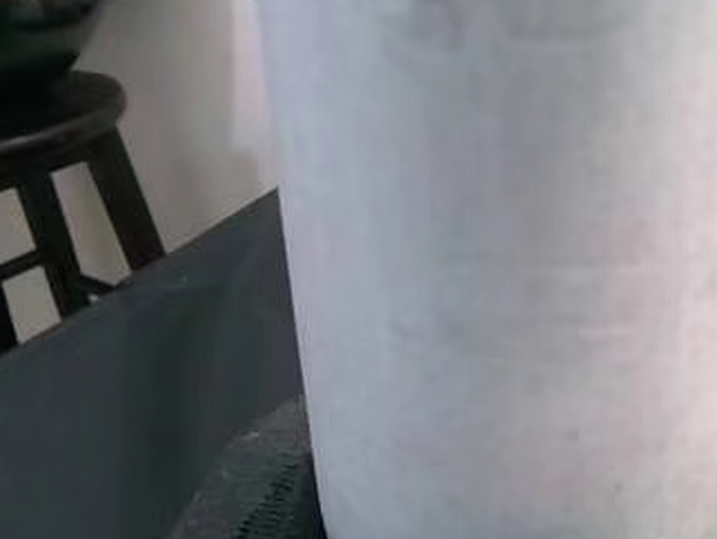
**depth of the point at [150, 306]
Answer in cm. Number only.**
36.4

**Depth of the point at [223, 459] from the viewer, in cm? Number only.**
7.8

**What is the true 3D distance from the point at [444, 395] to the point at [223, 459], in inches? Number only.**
1.2

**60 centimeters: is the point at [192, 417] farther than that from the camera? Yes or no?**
no

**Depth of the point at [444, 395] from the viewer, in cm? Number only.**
5.4

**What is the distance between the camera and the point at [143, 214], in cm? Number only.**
86.1

